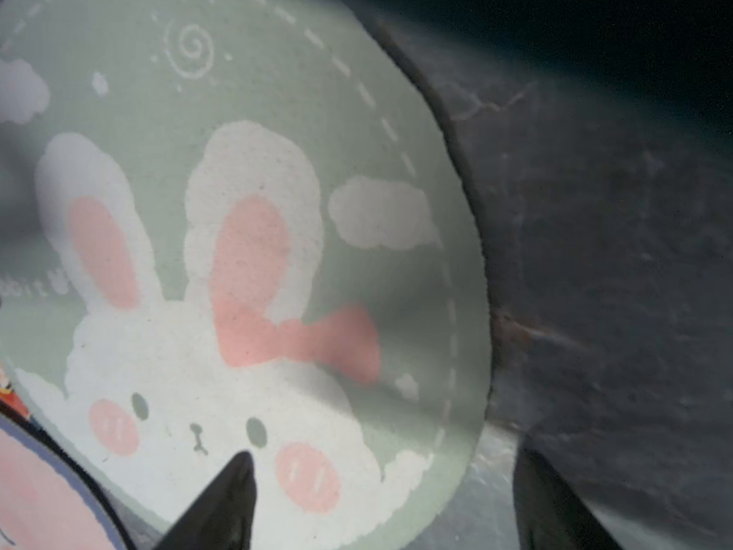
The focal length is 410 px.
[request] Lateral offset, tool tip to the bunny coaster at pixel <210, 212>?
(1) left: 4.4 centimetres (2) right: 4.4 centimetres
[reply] 1
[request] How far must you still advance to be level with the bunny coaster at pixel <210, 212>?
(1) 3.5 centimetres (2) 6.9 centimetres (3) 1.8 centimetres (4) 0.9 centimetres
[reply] 1
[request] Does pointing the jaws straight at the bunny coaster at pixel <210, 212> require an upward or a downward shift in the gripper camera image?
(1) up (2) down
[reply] 1
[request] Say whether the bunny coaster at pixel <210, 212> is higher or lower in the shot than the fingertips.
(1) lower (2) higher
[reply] 2
